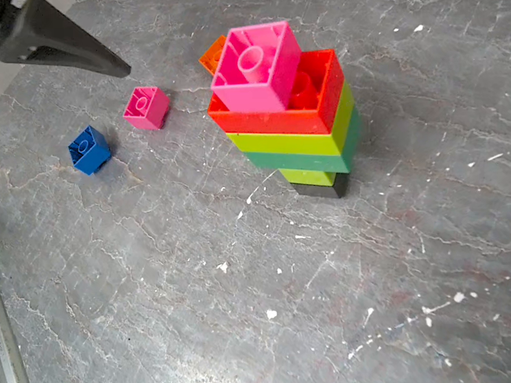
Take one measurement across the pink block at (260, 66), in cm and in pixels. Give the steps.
True size ≈ 3.7 cm
Edges: (221, 57), (294, 75)
Size in pixels = √((294 − 221)² + (75 − 57)²) = 75 px
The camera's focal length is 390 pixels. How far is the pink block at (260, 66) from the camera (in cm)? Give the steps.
Depth = focal length × true size ÷ size in pixels = 390 × 3.7 ÷ 75 = 19.2 cm
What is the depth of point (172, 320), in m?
0.30
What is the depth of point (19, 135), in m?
0.50
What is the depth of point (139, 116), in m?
0.38
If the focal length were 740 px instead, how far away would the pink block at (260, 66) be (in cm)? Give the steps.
Depth = focal length × true size ÷ size in pixels = 740 × 3.7 ÷ 75 = 36.5 cm
